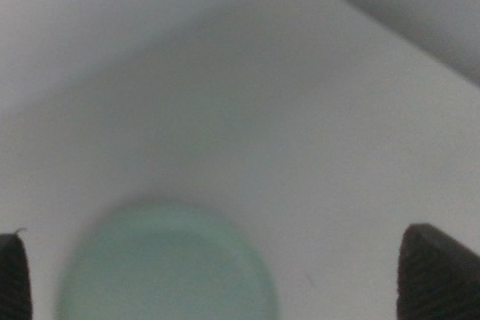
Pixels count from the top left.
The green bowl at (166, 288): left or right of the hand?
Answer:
Left.
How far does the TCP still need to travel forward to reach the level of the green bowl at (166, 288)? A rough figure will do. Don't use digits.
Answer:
Thirty-five centimetres.
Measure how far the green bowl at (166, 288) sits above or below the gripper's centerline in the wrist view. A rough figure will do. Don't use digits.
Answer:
Down: twenty-seven centimetres.
